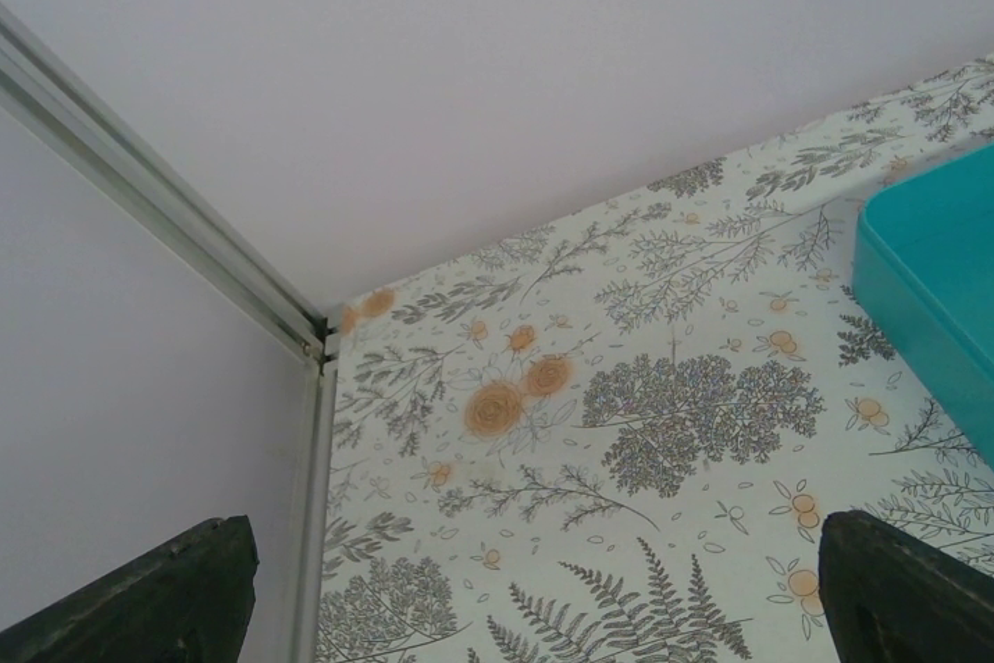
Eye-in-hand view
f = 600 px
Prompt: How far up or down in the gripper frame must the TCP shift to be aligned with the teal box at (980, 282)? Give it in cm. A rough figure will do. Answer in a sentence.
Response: The TCP, moving up or down in the gripper frame to center on the teal box at (980, 282), needs to go 4 cm down.

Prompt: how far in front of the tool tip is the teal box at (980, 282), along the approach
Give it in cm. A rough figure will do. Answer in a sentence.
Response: Ignoring sideways offset, the teal box at (980, 282) is ahead of the fingertips along the tool axis by 23 cm.

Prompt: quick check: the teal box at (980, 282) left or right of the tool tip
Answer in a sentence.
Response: To bring the tool in line with the teal box at (980, 282), nudge it right.

